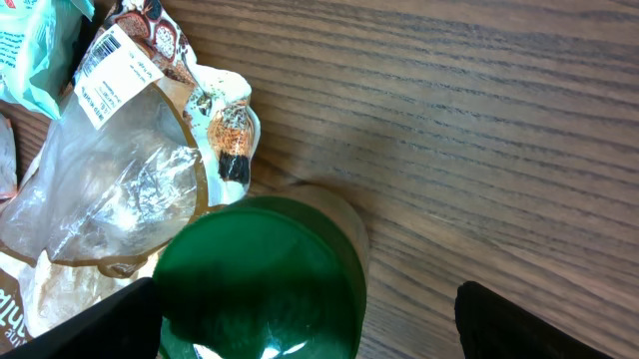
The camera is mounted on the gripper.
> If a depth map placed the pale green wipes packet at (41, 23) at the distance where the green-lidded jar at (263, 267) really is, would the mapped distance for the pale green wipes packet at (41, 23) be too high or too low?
too low
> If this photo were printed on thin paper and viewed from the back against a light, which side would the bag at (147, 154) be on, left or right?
right
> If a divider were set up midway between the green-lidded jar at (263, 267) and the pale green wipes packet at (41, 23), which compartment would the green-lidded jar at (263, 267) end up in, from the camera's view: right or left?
right
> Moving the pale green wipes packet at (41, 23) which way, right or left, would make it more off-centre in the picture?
left
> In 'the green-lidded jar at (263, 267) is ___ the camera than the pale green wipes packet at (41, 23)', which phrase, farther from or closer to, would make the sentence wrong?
farther from
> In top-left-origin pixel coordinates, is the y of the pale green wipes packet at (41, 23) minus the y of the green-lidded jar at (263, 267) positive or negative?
negative
